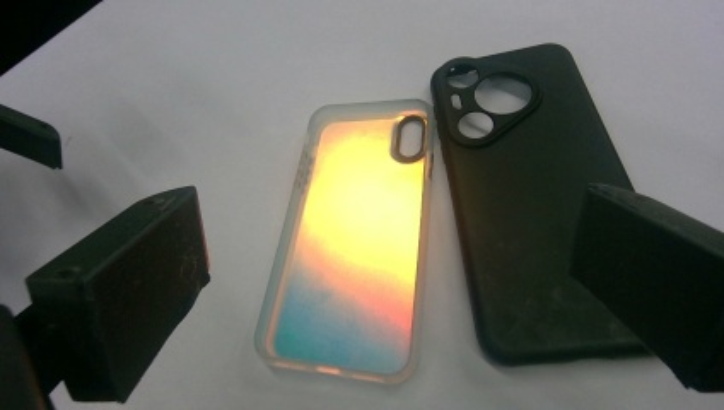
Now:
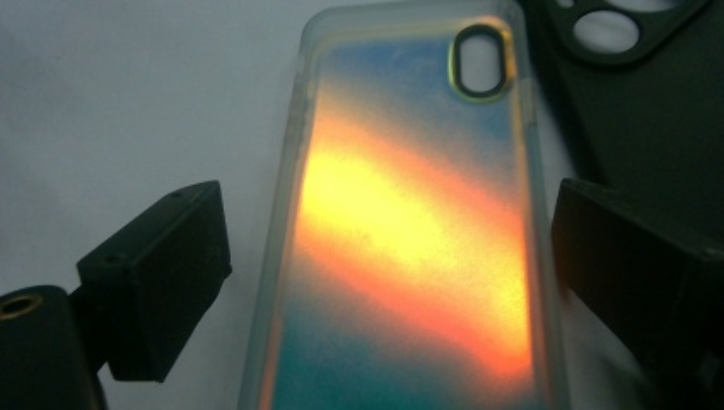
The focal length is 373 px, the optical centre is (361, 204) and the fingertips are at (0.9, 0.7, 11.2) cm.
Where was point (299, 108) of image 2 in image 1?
[304, 164]
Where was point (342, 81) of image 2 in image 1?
[331, 147]
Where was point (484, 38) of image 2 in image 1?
[416, 123]
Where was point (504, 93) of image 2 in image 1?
[420, 158]
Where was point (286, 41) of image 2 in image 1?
[301, 122]
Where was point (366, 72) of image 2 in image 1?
[346, 142]
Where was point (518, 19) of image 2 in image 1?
[430, 114]
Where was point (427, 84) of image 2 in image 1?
[379, 151]
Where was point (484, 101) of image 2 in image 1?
[409, 163]
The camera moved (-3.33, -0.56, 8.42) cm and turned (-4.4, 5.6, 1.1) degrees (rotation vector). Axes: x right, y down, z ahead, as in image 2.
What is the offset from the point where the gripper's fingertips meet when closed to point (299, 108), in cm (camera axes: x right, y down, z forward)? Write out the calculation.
In image 1: (304, 164)
Lens distortion: small
Without the rotation = (304, 164) rotated by (4.4, -5.6, -1.1) degrees = (264, 135)
Shift in x = 264 - 299 = -35 px
Pixels from centre = 264 - 361 = -97 px
Depth = (focal length · move right - pixels from centre · move ahead) / shift = (373 · (-3.33) - (-97) · 8.42) / (-35) = (-1242.09 - (-816.74)) / (-35) = -425.35 / (-35) = 12.2 cm
Right of the camera = (x - centre x) · depth / focal length = (299 - 361) · 12.2 / 373 = -2.0 cm
Down from the camera = (y - centre y) · depth / focal length = (108 - 204) · 12.2 / 373 = -3.1 cm
From the fingertips = (right, down, depth) - fingertips = (-2.0, -3.1, 12.2) - (0.9, 0.7, 11.2) = (-2.9, -3.8, 1.0) cm
Between the fingers? no
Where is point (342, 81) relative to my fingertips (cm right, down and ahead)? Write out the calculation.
In image 1: (331, 147)
Lens distortion: small
Without the rotation = (331, 147) rotated by (4.4, -5.6, -1.1) degrees = (292, 117)
Shift in x = 292 - 342 = -50 px
Pixels from centre = 292 - 361 = -69 px
Depth = (focal length · move right - pixels from centre · move ahead) / shift = (373 · (-3.33) - (-69) · 8.42) / (-50) = (-1242.09 - (-580.98)) / (-50) = -661.11 / (-50) = 13.2 cm
Right of the camera = (x - centre x) · depth / focal length = (342 - 361) · 13.2 / 373 = -0.7 cm
Down from the camera = (y - centre y) · depth / focal length = (81 - 204) · 13.2 / 373 = -4.4 cm
From the fingertips = (right, down, depth) - fingertips = (-0.7, -4.4, 13.2) - (0.9, 0.7, 11.2) = (-1.6, -5.1, 2.0) cm
Between the fingers? no
